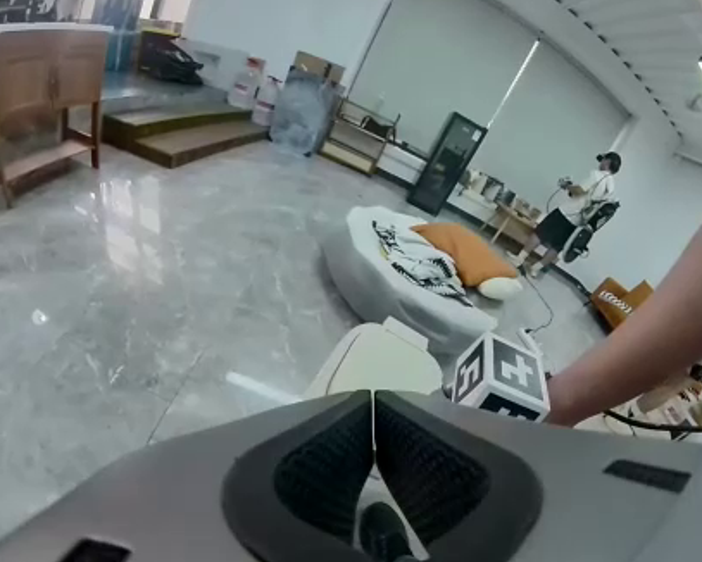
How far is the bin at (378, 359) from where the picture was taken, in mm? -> Approx. 447 millimetres
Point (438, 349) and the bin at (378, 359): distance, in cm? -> Approx. 61.5 centimetres
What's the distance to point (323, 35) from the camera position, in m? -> Approx. 2.152 metres
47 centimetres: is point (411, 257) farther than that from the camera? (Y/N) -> Y
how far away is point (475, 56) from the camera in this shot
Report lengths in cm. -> Approx. 214.6 centimetres
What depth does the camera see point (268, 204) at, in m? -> Approx. 1.503 metres
